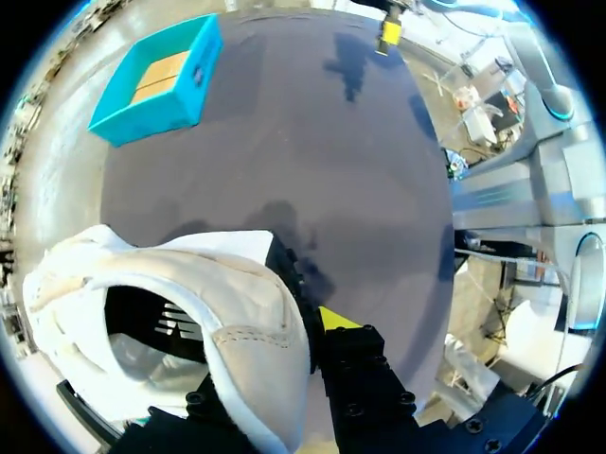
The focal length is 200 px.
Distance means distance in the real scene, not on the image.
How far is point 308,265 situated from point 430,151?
1.476 ft

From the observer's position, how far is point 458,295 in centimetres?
128.8

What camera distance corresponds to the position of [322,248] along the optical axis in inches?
15.74

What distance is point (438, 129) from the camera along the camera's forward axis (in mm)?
1291

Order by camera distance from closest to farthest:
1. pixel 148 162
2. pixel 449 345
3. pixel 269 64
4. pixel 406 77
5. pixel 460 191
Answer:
pixel 148 162
pixel 269 64
pixel 406 77
pixel 460 191
pixel 449 345

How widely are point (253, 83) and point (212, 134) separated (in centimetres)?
17.5

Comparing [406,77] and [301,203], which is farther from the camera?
[406,77]

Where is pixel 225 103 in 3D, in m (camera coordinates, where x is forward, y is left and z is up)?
(0.388, 0.183, 0.310)

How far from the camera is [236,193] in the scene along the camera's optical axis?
38.6 centimetres

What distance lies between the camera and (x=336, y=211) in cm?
40.5

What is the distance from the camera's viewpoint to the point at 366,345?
7.0cm

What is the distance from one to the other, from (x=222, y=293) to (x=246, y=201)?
34.2 centimetres

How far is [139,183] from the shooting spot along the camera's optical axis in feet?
1.187

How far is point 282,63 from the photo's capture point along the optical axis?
406 mm

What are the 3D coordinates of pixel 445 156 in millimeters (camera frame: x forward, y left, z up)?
(922, -874, 456)

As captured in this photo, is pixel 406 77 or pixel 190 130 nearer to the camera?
pixel 190 130

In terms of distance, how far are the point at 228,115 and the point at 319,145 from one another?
225 mm

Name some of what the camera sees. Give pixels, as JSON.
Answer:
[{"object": "shoe", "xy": [238, 313]}]
